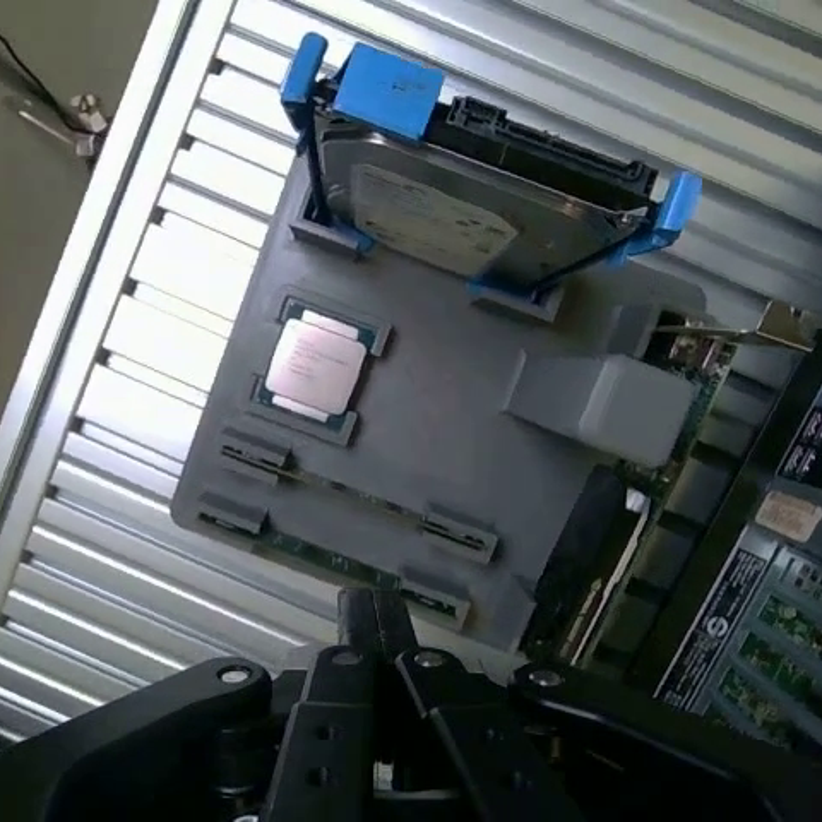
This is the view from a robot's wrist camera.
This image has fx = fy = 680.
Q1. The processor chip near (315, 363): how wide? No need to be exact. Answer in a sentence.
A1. To grasp the processor chip near (315, 363), the gripper must open about 4 cm.

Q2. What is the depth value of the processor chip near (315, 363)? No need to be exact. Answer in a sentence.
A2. The processor chip near (315, 363) appears at a camera distance of 33 cm.

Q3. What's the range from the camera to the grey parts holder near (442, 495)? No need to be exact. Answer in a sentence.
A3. From the viewpoint of this photo, the grey parts holder near (442, 495) is 35 cm away.

